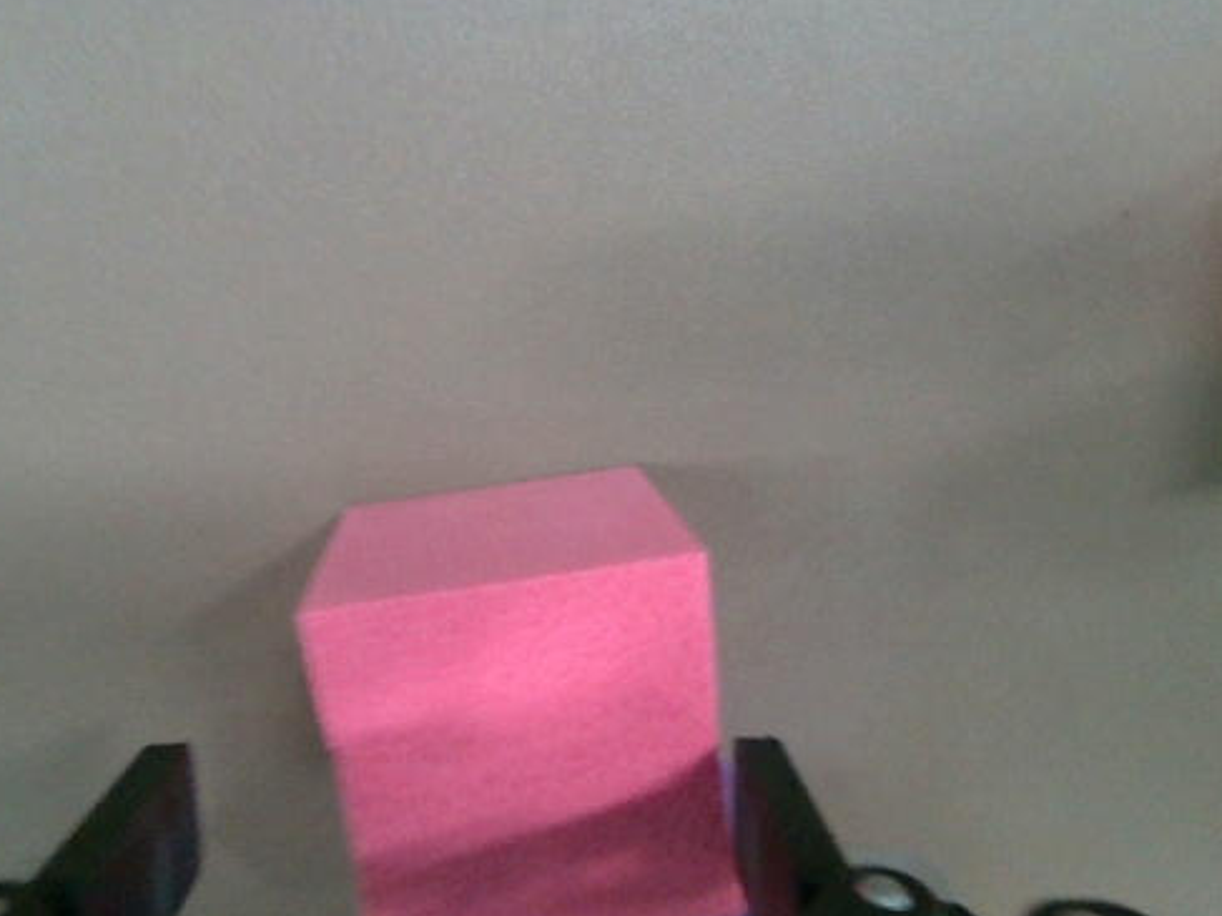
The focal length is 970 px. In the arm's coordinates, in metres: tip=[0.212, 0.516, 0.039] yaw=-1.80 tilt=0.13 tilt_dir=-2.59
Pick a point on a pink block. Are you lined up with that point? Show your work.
Pink block: at (515, 706)
Going straight down, the gripper lands at: (469, 758)
Gap right in the picture: about 0.007 m
Gap up in the picture: about 0.018 m
Picture right, in the arm's axes = (cos(yaw), sin(yaw)) = (cos(-1.80), sin(-1.80)) = (-0.227, -0.974)
Picture up, in the arm's axes = (-sin(yaw), cos(yaw)) = (0.974, -0.227)
Move = gap right * picture right + gap up * picture up = 0.007 * (-0.227, -0.974) + 0.018 * (0.974, -0.227) = (0.016, -0.011) m
Goal = tip + move = (0.212, 0.516) + (0.016, -0.011) = (0.228, 0.505) m
Length of the move = sqrt(0.016^2 + (-0.011)^2) = 0.019 m
Lined up (within 0.02 m)? 0.019 < 0.02, so yes
